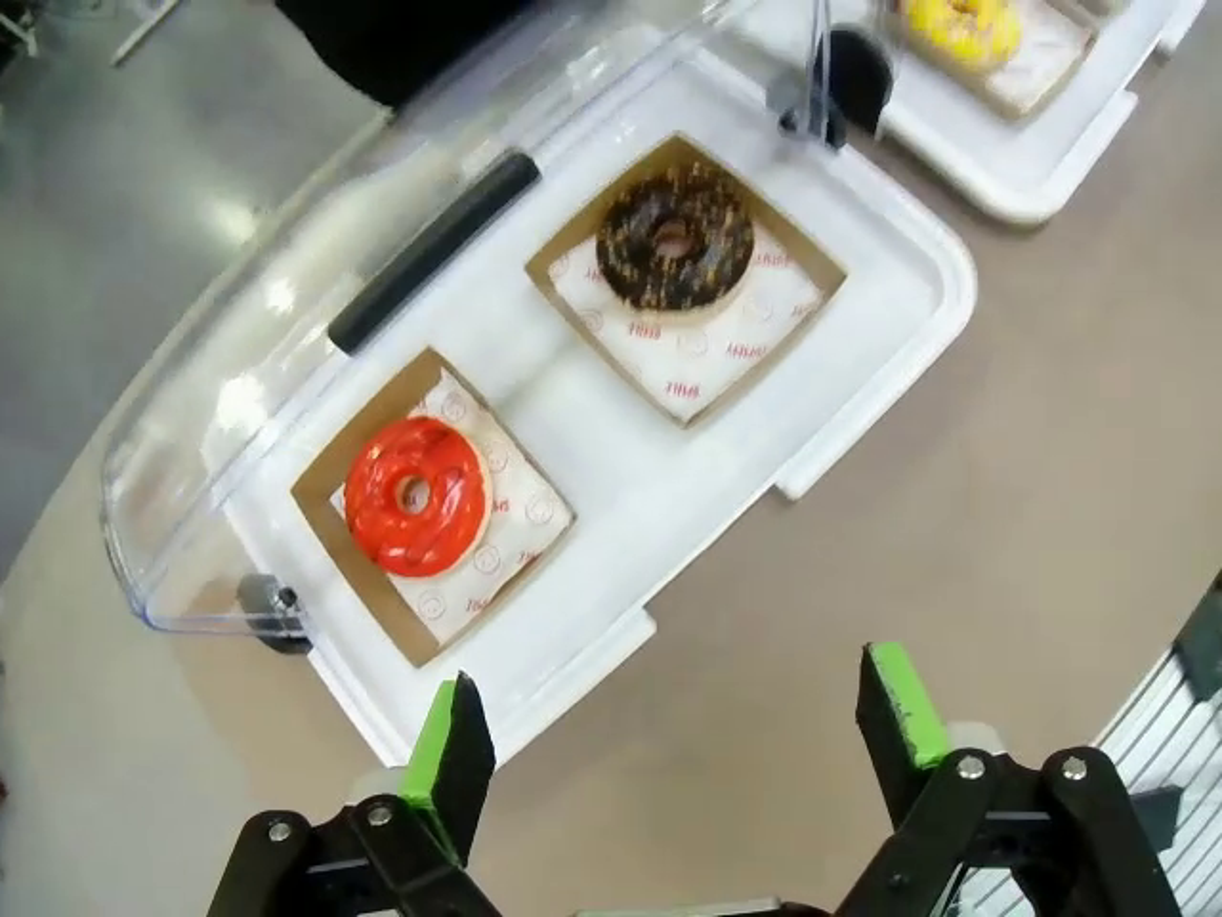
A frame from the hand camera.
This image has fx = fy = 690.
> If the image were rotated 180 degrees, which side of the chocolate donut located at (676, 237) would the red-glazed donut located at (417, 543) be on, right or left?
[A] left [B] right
B
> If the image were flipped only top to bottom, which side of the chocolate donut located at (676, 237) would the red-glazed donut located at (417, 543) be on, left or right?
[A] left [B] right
A
